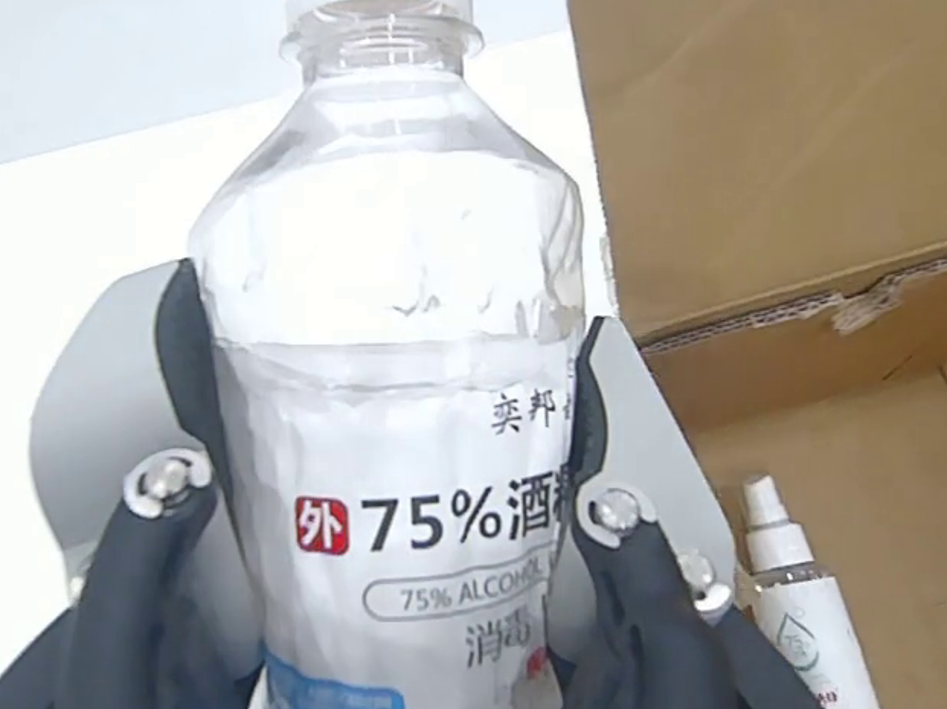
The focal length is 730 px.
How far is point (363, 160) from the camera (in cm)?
9.9
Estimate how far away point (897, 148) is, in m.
0.23
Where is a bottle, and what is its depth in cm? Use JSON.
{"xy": [391, 264], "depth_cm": 9.6}
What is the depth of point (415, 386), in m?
0.10
